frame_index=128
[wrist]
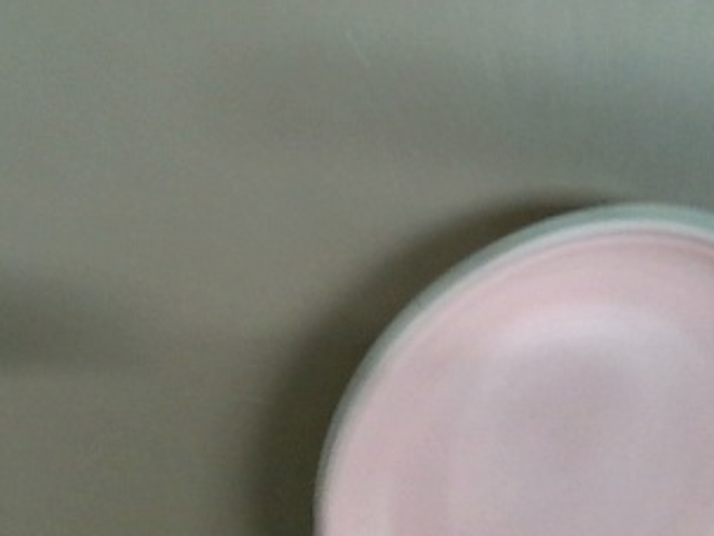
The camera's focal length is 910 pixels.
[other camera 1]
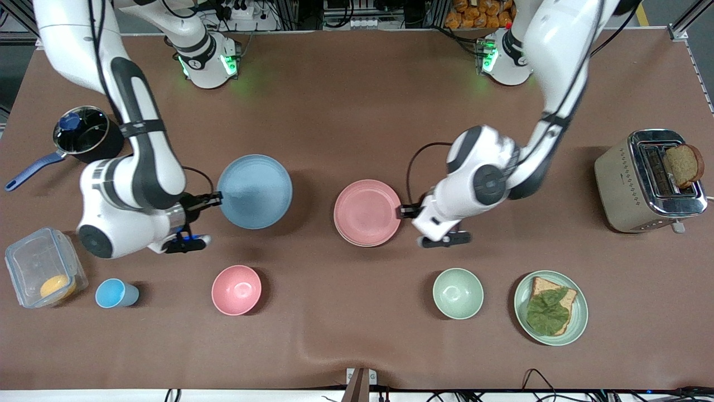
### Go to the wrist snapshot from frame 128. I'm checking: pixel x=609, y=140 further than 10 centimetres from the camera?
Yes.

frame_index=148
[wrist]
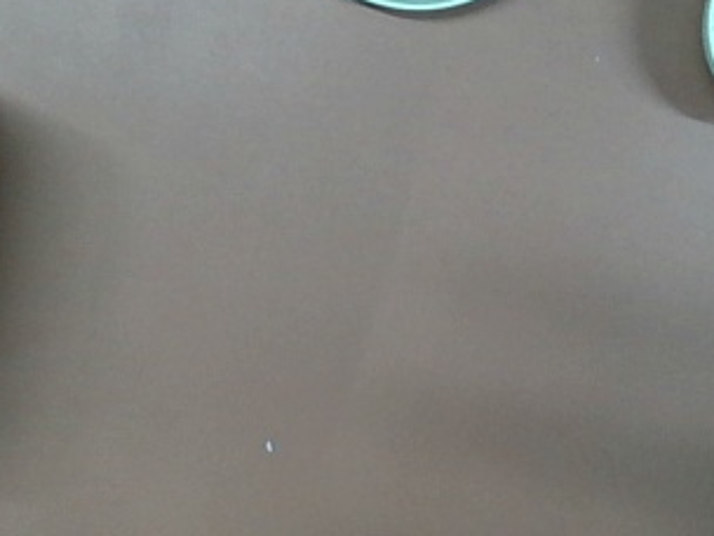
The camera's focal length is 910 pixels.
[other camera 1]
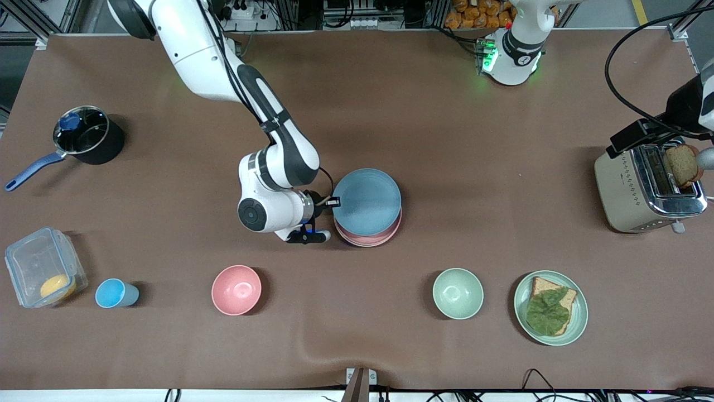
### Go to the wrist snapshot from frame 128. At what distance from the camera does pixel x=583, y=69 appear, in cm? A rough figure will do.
29 centimetres.

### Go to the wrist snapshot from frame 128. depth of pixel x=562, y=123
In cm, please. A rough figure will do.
29 centimetres.

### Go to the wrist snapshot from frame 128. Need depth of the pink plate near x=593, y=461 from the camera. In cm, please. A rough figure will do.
32 centimetres.

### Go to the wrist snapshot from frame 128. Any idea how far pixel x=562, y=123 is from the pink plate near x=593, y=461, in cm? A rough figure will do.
12 centimetres.

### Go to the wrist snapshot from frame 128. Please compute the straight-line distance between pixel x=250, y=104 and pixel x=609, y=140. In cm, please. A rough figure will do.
12 centimetres.

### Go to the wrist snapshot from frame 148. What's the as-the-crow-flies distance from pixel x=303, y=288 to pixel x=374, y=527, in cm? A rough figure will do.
18 centimetres.

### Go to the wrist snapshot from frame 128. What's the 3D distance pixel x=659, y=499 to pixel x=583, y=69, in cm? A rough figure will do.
15 centimetres.

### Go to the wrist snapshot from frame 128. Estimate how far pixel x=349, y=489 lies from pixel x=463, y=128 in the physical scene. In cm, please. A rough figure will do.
12 centimetres.

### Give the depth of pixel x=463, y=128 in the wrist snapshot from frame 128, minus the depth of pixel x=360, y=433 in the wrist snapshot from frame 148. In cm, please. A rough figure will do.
-34 centimetres.

